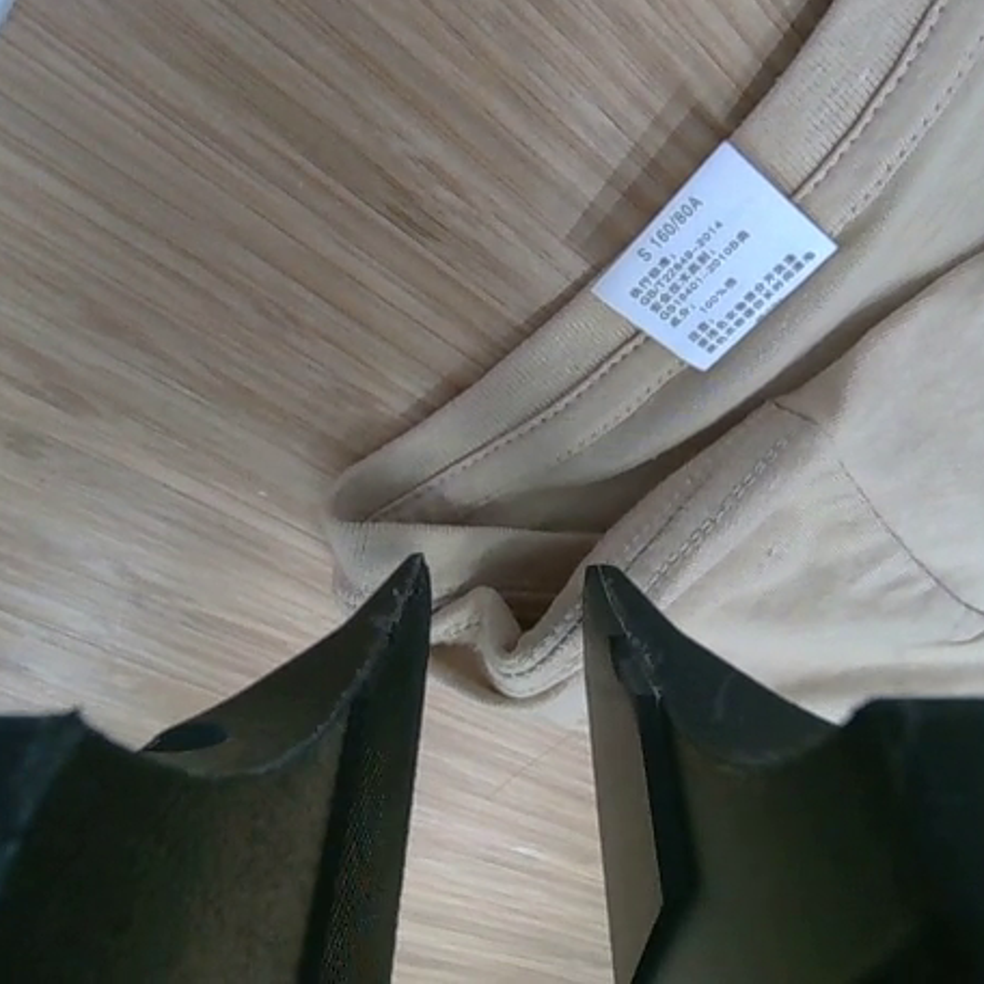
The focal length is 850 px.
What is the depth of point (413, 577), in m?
0.135
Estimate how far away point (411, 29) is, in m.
0.119
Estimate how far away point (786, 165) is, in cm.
14.1
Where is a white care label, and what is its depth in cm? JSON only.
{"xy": [723, 255], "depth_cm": 14.6}
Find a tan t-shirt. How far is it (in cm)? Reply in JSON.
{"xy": [939, 486], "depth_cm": 18.6}
